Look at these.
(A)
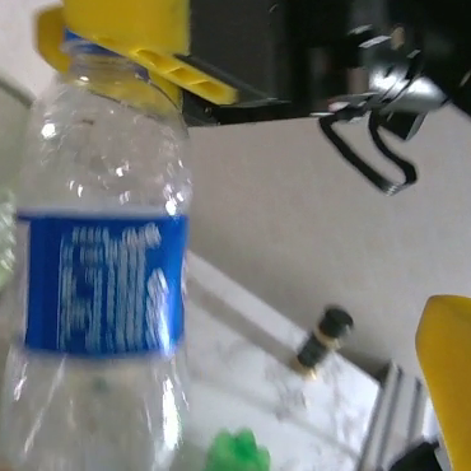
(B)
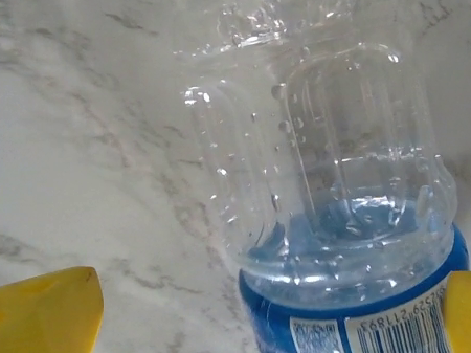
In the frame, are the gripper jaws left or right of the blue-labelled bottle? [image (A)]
Right.
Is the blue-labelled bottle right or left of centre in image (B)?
Right.
